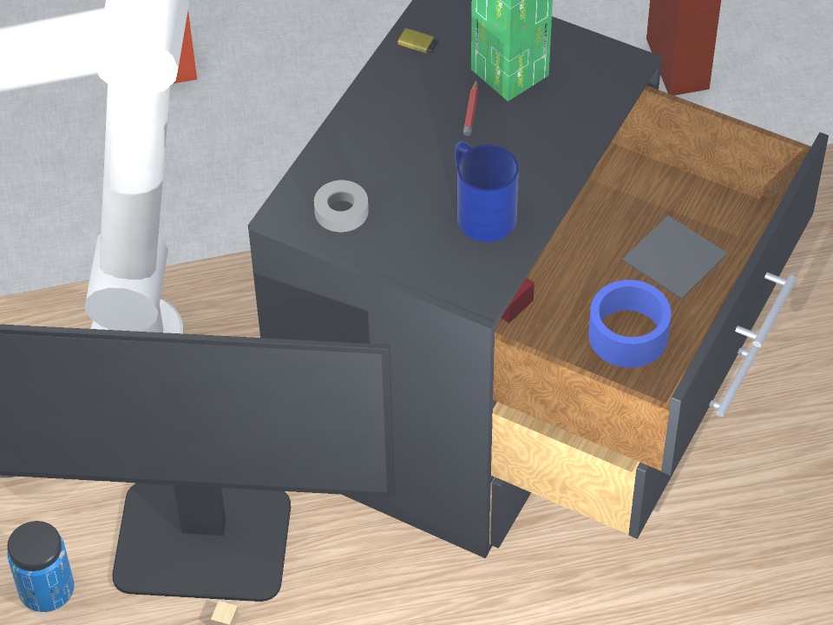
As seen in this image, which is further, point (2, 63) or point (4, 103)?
point (4, 103)

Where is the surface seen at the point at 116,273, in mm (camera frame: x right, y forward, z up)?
(-394, 3017, 52)

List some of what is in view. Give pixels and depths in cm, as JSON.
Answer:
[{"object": "jar", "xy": [40, 566], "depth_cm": 286.3}]

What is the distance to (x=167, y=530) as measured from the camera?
3.01 metres

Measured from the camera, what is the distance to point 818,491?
3048 mm

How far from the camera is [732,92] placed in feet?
15.26

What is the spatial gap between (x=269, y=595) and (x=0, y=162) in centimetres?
185.3

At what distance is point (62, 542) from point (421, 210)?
2.113 feet

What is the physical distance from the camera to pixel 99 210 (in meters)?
4.48

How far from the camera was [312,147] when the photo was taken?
9.045 ft

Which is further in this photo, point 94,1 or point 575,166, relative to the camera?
point 94,1

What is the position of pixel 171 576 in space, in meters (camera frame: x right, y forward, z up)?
(-0.317, 2.969, -0.342)

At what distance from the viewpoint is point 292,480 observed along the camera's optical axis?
2.87 metres

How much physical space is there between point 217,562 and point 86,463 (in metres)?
0.23

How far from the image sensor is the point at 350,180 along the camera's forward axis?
2.73m

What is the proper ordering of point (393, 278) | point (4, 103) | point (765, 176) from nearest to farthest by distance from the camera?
1. point (393, 278)
2. point (765, 176)
3. point (4, 103)

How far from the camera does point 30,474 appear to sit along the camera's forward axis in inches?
114.25

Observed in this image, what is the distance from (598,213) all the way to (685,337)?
216mm
